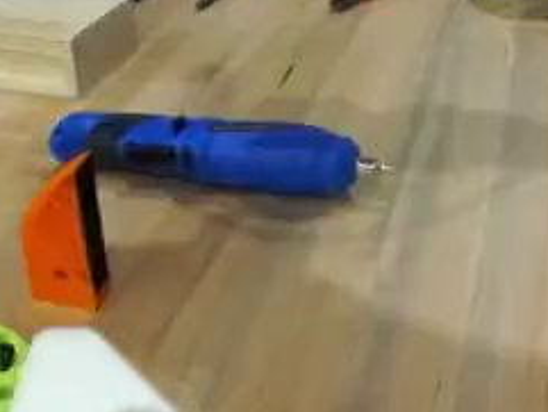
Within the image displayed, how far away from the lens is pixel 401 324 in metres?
0.432

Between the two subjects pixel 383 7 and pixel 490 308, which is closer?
pixel 490 308

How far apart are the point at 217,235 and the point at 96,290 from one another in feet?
0.296

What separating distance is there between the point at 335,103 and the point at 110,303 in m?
0.281

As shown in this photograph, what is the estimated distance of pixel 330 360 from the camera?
40.8 cm

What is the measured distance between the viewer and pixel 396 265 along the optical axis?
0.476 metres

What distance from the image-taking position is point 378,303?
0.446 meters

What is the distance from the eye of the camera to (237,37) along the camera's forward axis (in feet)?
2.530

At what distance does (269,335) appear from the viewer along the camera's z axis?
42.4 cm

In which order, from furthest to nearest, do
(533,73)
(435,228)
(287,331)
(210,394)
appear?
(533,73) > (435,228) > (287,331) > (210,394)

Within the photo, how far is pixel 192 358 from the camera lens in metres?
0.409

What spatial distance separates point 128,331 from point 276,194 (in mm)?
151

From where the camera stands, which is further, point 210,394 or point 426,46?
point 426,46

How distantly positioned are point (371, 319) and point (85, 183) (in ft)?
0.540

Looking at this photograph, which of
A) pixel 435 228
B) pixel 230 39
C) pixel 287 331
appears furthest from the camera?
pixel 230 39

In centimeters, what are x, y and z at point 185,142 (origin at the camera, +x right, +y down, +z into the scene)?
(-5.7, -4.0, 52.6)

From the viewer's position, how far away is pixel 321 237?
498 millimetres

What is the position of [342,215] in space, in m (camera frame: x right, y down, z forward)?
(0.042, 0.006, 0.520)

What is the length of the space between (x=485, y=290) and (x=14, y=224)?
28.4 cm

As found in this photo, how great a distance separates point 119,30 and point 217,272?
0.325 metres

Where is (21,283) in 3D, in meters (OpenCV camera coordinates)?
(-0.142, 0.044, 0.461)

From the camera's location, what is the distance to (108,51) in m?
0.701

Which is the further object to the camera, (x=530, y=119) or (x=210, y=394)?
(x=530, y=119)
